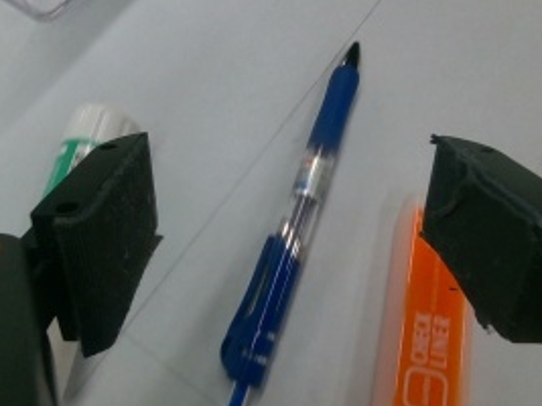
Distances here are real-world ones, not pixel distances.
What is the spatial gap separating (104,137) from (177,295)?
6.0cm

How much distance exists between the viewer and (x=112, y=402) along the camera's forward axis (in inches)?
5.48

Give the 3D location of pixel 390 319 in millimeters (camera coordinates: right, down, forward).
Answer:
(38, 37, 141)

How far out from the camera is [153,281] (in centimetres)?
15.4

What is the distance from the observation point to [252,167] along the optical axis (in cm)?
17.0

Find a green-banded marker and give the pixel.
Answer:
[82,141]

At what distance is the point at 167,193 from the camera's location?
0.166 meters

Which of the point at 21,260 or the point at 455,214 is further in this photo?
the point at 455,214

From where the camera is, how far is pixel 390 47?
0.192 m

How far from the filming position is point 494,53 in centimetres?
19.1

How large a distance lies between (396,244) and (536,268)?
80 mm

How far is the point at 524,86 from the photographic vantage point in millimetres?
185

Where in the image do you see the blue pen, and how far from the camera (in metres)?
(293, 238), 0.151 metres

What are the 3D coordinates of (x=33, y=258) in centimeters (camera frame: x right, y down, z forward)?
(-4.2, 1.0, 7.6)

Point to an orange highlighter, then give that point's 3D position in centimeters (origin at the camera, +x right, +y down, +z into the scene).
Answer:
(425, 360), at (4.5, 4.6, 12.9)

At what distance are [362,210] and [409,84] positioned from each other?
2.41 inches

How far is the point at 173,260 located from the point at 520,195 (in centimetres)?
11.3

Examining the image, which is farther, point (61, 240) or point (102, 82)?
point (102, 82)

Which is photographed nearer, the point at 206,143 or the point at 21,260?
the point at 21,260

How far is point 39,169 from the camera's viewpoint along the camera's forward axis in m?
0.170
